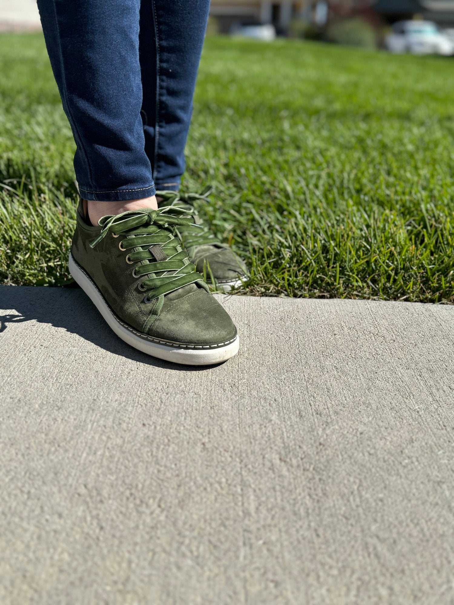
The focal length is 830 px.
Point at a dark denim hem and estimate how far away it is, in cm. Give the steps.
Location: (118, 194)
Edges: (81, 195), (155, 192)
Size in pixels = √((155 − 81)² + (195 − 192)²) = 74 px
Actual size ≈ 9.1 cm
Depth = focal length × actual size / size in pixels = 830 × 9.1 / 74 = 102.1 cm
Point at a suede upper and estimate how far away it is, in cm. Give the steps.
Location: (132, 300)
Edges: (72, 238), (227, 341)
Size in pixels = √((227 − 72)² + (341 − 238)²) = 186 px
Actual size ≈ 22.4 cm
Depth = focal length × actual size / size in pixels = 830 × 22.4 / 186 = 100.0 cm
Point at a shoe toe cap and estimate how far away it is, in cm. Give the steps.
Location: (193, 320)
Edges: (156, 319), (232, 322)
Size in pixels = √((232 − 156)² + (322 − 319)²) = 76 px
Actual size ≈ 9.0 cm
Depth = focal length × actual size / size in pixels = 830 × 9.0 / 76 = 98.3 cm
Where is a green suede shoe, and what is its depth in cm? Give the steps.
Location: (150, 286)
Edges: (78, 207), (219, 361)
Size in pixels = √((219 − 78)² + (361 − 207)²) = 209 px
Actual size ≈ 25.4 cm
Depth = focal length × actual size / size in pixels = 830 × 25.4 / 209 = 100.9 cm
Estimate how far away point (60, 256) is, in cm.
120.2
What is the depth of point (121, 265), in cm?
101.5
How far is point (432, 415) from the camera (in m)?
0.898
